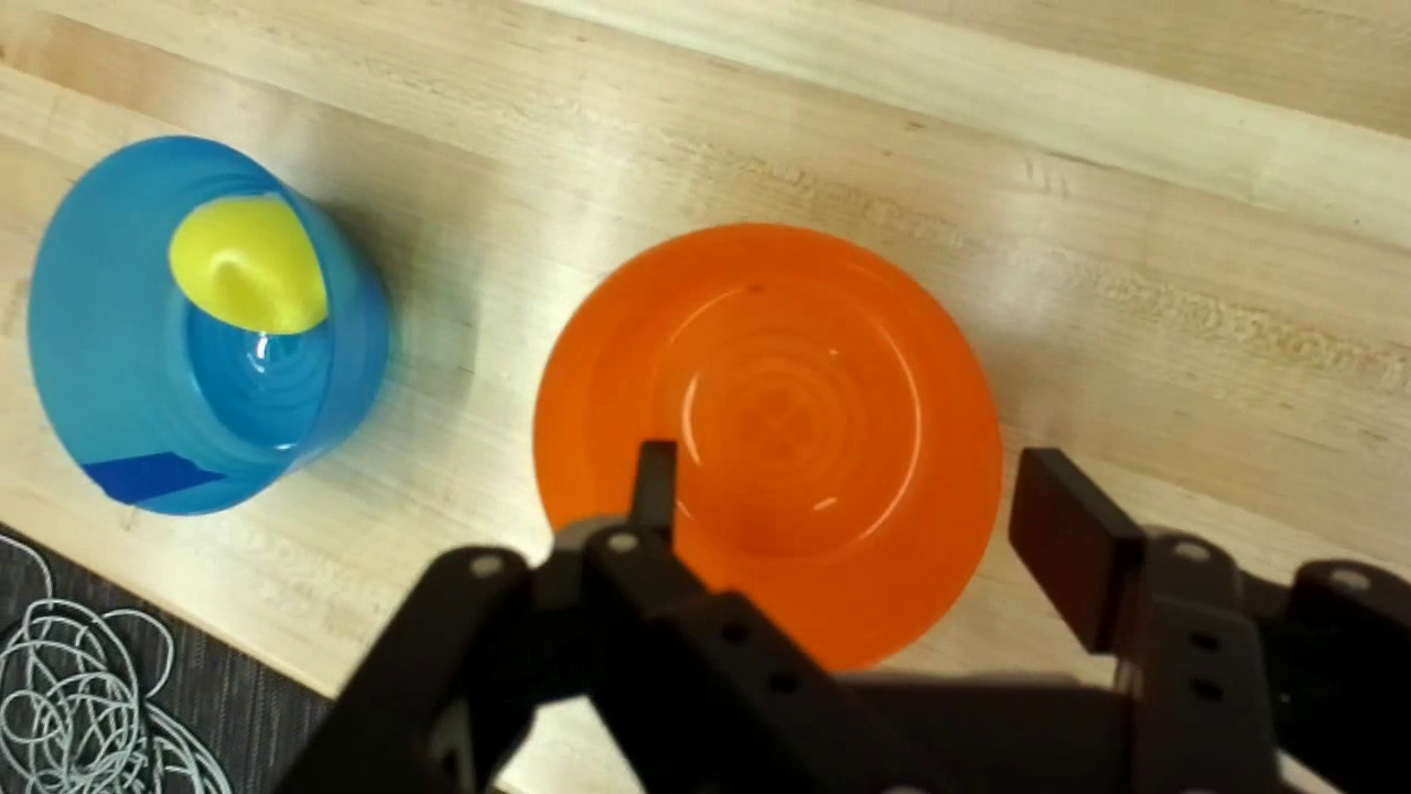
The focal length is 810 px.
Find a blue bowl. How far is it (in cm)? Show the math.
Position in the image: (104, 342)
Opposite edges: (101, 161), (286, 472)
Size in the image = sqrt((286 - 101)**2 + (472 - 161)**2) = 362 px
Real size ~ 11.4 cm
Depth = focal length * real size / size in the image = 810 * 11.4 / 362 = 25.5 cm
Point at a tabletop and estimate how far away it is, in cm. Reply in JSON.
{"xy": [1126, 210], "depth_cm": 22.9}
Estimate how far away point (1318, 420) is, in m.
0.22
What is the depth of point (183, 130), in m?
0.31
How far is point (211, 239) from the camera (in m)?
0.25
